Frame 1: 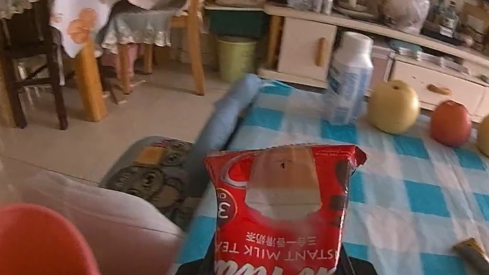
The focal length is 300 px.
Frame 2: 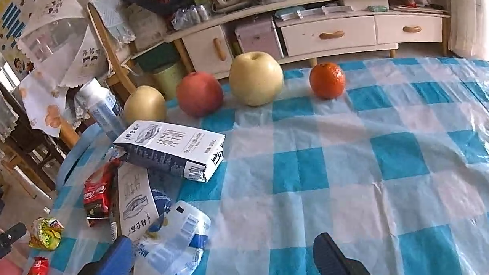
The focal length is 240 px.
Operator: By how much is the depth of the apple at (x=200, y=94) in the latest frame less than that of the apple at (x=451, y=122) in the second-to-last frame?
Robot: 63 mm
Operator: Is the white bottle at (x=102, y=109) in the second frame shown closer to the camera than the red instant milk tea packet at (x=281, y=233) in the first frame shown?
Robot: no
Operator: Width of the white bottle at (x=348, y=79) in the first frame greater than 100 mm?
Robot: no
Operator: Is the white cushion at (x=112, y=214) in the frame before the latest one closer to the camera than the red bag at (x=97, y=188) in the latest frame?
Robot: yes
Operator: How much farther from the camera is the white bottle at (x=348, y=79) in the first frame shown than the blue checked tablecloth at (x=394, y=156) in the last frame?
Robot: 190 mm
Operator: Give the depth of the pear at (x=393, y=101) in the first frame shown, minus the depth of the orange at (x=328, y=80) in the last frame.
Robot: 130 mm
